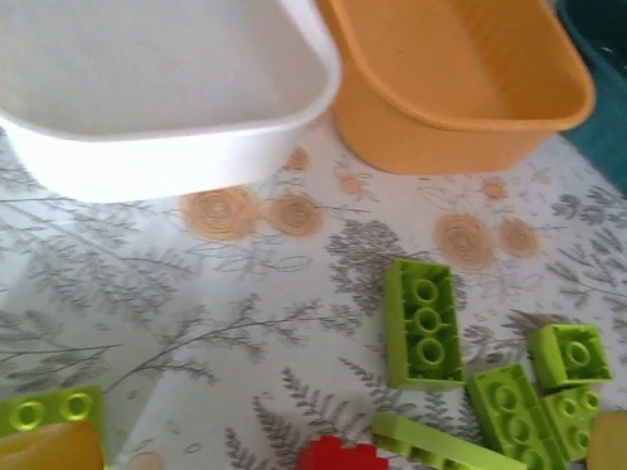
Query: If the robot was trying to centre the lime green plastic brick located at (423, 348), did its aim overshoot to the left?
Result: yes
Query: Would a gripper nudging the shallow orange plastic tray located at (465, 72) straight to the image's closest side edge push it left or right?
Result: right
